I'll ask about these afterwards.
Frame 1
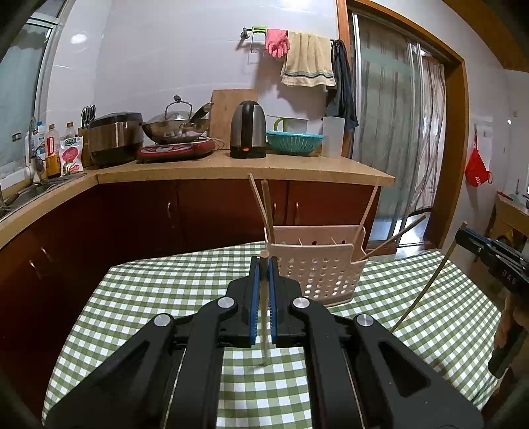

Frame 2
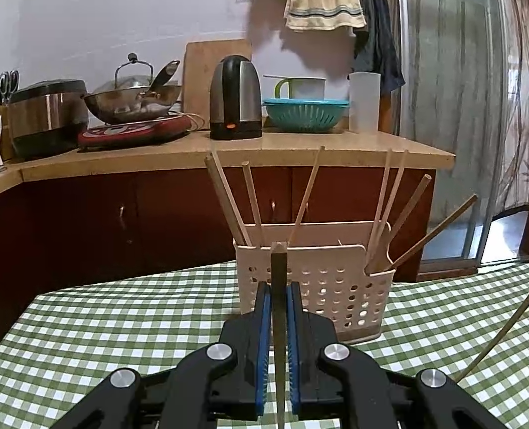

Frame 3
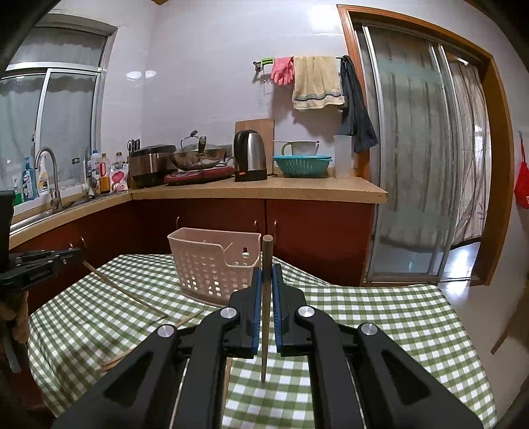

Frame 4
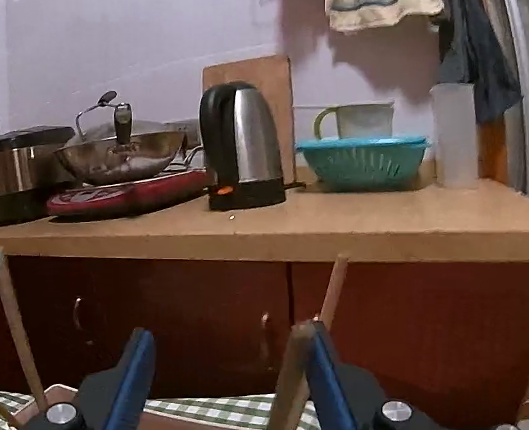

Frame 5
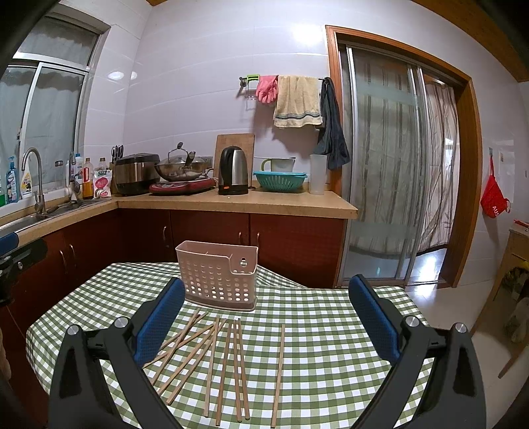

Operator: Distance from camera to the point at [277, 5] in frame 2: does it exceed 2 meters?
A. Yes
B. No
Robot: B
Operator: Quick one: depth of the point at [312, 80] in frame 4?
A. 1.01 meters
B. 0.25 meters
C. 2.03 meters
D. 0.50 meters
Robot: A
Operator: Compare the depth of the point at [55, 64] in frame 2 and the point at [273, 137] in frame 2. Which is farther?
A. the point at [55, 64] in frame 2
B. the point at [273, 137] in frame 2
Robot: A
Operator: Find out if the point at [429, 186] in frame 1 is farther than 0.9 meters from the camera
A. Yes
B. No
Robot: A
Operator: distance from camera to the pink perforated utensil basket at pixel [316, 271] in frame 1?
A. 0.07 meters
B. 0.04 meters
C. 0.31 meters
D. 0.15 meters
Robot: C
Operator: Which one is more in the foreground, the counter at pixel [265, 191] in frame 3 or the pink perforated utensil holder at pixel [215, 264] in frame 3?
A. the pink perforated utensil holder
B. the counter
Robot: A
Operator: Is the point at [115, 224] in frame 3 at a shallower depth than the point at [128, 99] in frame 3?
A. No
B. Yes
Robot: B
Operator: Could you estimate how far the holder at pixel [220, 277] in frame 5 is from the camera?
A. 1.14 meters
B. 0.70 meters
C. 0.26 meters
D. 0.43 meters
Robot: D
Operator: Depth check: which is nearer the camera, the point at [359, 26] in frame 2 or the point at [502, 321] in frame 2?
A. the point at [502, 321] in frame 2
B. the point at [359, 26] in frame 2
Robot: A
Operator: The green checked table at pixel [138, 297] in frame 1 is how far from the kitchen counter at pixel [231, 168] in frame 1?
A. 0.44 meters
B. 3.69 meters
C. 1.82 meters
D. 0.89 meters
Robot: A
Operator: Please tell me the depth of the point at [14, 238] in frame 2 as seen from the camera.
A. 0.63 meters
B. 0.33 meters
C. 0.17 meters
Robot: A
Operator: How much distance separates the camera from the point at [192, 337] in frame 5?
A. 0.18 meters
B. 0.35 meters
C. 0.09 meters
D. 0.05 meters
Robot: B
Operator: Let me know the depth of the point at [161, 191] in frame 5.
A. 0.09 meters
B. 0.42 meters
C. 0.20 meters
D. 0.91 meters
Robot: D
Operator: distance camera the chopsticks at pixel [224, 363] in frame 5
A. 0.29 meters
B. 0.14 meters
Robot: A
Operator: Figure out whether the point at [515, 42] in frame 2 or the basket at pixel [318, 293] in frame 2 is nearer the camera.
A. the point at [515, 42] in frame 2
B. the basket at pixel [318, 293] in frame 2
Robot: B
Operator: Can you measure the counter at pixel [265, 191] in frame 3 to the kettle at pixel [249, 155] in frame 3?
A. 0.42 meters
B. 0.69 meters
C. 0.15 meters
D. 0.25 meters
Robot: D
